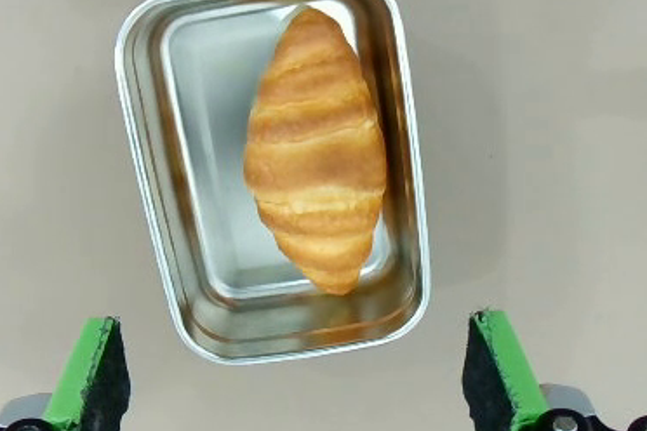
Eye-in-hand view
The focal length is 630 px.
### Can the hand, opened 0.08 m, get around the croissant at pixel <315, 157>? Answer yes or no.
Yes

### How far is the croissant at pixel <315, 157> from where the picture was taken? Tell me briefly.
In this image, the depth of the croissant at pixel <315, 157> is roughly 11.4 in.

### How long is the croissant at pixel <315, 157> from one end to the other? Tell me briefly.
The estimated length of the croissant at pixel <315, 157> is 5.4 in.

